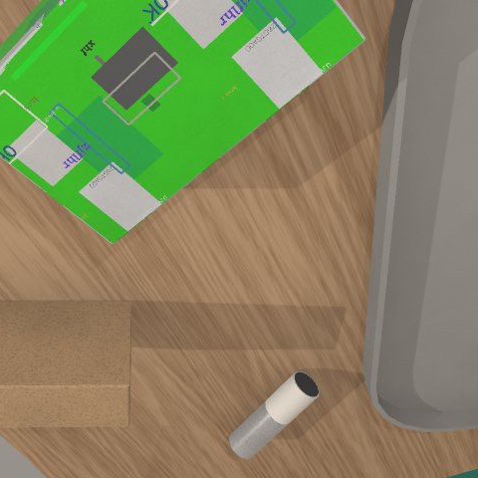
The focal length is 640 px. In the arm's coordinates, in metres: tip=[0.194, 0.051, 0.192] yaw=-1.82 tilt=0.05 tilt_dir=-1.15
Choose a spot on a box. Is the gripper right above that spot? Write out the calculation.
Box: pixel (143, 93)
Going straight down, the gripper lands at: (156, 51)
Offset right in the picture: about -0.005 m
Offset up in the picture: about -0.015 m
Picture right, in the arm's axes = (cos(yaw), sin(yaw)) = (cos(-1.82), sin(-1.82)) = (-0.247, -0.969)
Picture up, in the arm's axes = (-sin(yaw), cos(yaw)) = (0.969, -0.247)
Move = offset right * picture right + offset up * picture up = -0.005 * (-0.247, -0.969) + (-0.015) * (0.969, -0.247) = (-0.013, 0.009) m
New position = tip + move = (0.194, 0.051) + (-0.013, 0.009) = (0.181, 0.060) m
Distance to move = sqrt((-0.013)^2 + 0.009^2) = 0.016 m
Lined up (within 0.02 m)? 0.016 < 0.02, so yes
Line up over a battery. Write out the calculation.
Battery: pixel (274, 414)
Going straight down, the gripper lands at: (156, 51)
Offset right in the picture: about 0.066 m
Offset up in the picture: about -0.224 m
Picture right, in the arm's axes = (cos(yaw), sin(yaw)) = (cos(-1.82), sin(-1.82)) = (-0.247, -0.969)
Picture up, in the arm's axes = (-sin(yaw), cos(yaw)) = (0.969, -0.247)
Move = offset right * picture right + offset up * picture up = 0.066 * (-0.247, -0.969) + (-0.224) * (0.969, -0.247) = (-0.233, -0.009) m
New position = tip + move = (0.194, 0.051) + (-0.233, -0.009) = (-0.039, 0.042) m
Distance to move = sqrt((-0.233)^2 + (-0.009)^2) = 0.233 m
Lined up to begin with (within 0.02 m)? 0.233 >= 0.02, so no
